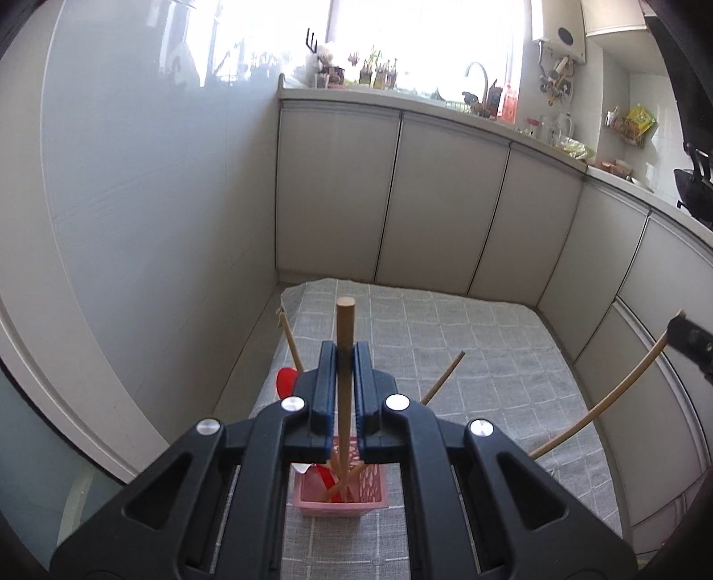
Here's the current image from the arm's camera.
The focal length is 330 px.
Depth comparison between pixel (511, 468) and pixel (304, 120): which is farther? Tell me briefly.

Pixel (304, 120), I'd say.

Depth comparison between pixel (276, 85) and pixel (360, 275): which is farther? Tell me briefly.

Pixel (360, 275), I'd say.

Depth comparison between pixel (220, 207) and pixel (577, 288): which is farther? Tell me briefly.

Pixel (577, 288), I'd say.

